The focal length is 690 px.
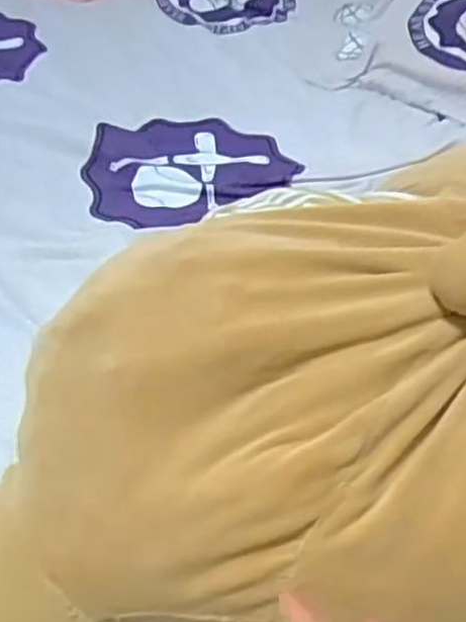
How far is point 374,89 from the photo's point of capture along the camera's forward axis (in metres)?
1.288

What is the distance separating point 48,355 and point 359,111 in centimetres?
91.2

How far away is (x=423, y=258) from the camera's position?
1.645ft

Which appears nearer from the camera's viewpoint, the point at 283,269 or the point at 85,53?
the point at 283,269

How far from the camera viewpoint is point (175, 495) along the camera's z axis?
45.6 cm

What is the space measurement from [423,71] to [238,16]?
42.9 cm

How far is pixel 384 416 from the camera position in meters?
0.441

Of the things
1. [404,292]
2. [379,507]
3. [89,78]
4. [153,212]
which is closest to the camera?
[379,507]

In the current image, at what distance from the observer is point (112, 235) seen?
101.6 centimetres

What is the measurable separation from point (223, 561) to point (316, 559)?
0.060 meters

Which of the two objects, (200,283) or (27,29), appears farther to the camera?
(27,29)

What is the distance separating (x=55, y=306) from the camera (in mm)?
922

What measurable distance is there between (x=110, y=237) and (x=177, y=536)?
624mm

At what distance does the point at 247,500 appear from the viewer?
0.438 m

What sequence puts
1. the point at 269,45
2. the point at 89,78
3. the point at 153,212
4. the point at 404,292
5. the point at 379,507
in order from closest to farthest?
the point at 379,507 → the point at 404,292 → the point at 153,212 → the point at 89,78 → the point at 269,45

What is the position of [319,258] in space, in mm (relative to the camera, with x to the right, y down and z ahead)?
(64, -39, 502)

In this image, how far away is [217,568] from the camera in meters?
0.449

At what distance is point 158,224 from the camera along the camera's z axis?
3.410 feet

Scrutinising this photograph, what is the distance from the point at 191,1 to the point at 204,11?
0.182ft

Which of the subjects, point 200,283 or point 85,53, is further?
point 85,53

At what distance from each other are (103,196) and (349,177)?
39.3 centimetres

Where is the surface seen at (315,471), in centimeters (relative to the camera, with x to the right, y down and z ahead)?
(5.2, 9.9, 43.2)

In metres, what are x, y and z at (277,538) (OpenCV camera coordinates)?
(0.028, 0.139, 0.432)
